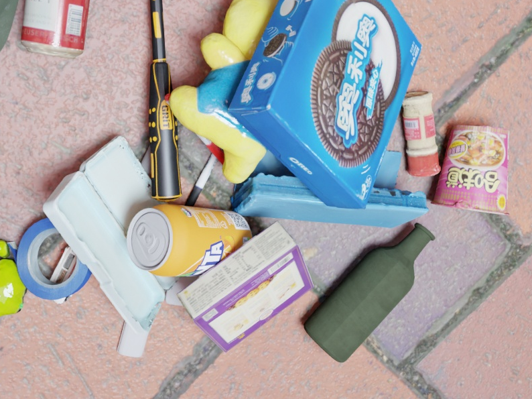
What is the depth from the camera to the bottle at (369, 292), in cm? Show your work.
Opposite edges: (429, 230), (320, 347)
Physical span parallel to the image plane ≈ 21.2 cm
Span in the image = sqrt((429 - 320)^2 + (347 - 230)^2) = 160 px
Focal length ≈ 610 px
Depth = focal length * physical span / span in the image = 610 * 21.2 / 160 = 80.8 cm
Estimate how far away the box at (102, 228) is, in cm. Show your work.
Opposite edges: (66, 176), (162, 301)
Physical span parallel to the image plane ≈ 18.2 cm
Span in the image = sqrt((162 - 66)^2 + (301 - 176)^2) = 158 px
Depth = focal length * physical span / span in the image = 610 * 18.2 / 158 = 70.3 cm
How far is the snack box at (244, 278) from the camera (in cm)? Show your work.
Opposite edges: (196, 324), (299, 248)
Physical span parallel to the image plane ≈ 15.3 cm
Span in the image = sqrt((299 - 196)^2 + (324 - 248)^2) = 128 px
Depth = focal length * physical span / span in the image = 610 * 15.3 / 128 = 72.9 cm
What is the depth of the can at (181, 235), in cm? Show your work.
Opposite edges: (128, 226), (251, 237)
Physical span parallel to the image plane ≈ 14.2 cm
Span in the image = sqrt((251 - 128)^2 + (237 - 226)^2) = 123 px
Depth = focal length * physical span / span in the image = 610 * 14.2 / 123 = 70.4 cm
